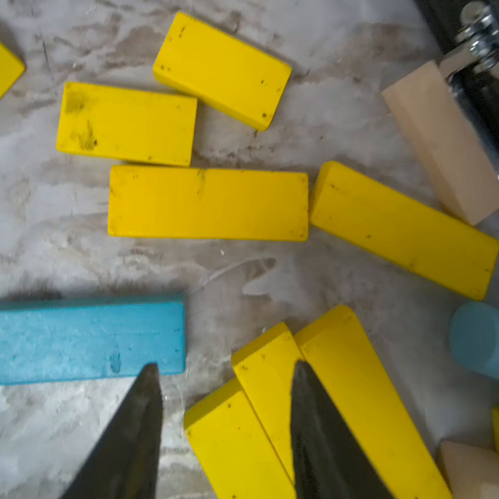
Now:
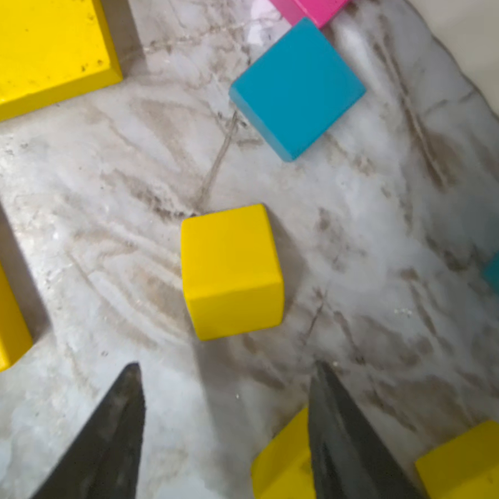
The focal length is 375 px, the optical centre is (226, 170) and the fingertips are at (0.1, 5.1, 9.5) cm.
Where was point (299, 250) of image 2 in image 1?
[8, 23]
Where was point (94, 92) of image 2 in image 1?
out of view
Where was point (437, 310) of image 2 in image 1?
out of view
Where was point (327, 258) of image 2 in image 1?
[26, 15]
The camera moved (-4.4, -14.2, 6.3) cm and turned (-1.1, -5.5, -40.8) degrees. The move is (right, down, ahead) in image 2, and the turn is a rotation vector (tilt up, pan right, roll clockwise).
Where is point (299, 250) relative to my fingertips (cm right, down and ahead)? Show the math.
Same point in image 1: (8, 23)
Lens distortion: small
Corrected for the turn = (8, 23) rotated by (1.1, 5.5, 40.8) degrees = (194, -72)
Disparity in y = -72 - 250 = -322 px
Pixels from centre = -72 - 170 = -242 px
Depth = (focal length * move down - pixels from centre * move ahead) / disparity = (375 * (-14.2) - (-242) * 6.3) / (-322) = (-5325 - (-1524.6)) / (-322) = -3800.4 / (-322) = 11.8 cm
Right of the camera = (x - centre x) * depth / focal length = (299 - 226) * 11.8 / 375 = 2.3 cm
Down from the camera = (y - centre y) * depth / focal length = (250 - 170) * 11.8 / 375 = 2.5 cm
Offset = (right, down, depth) - fingertips = (2.3, 2.5, 11.8) - (0.1, 5.1, 9.5) = (2.2, -2.6, 2.3) cm
Would closing now pinch that exact spot? no
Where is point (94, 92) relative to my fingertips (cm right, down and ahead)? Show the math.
Same point in image 1: out of view, so can't triangulate
Estimated depth: about 12.4 cm
Right of the camera: about -4.4 cm
Down from the camera: about -2.4 cm
Offset = (right, down, depth) - fingertips = (-4.4, -2.4, 12.4) - (0.1, 5.1, 9.5) = (-4.5, -7.5, 2.9) cm
Would closing now pinch that exact spot? no
